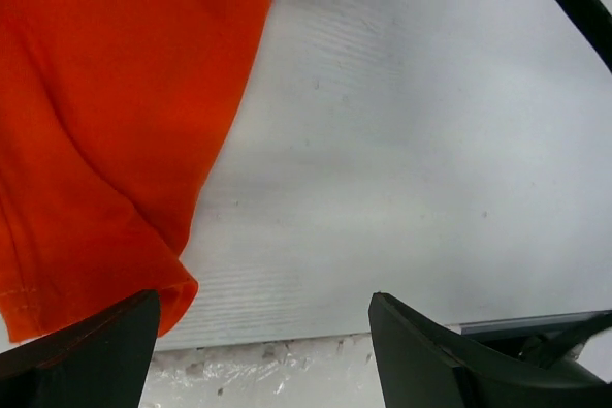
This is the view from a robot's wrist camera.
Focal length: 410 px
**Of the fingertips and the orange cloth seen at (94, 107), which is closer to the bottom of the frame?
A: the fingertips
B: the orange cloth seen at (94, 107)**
A

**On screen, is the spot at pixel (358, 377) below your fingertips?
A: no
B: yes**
B

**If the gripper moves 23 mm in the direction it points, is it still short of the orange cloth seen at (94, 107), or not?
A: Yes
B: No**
A

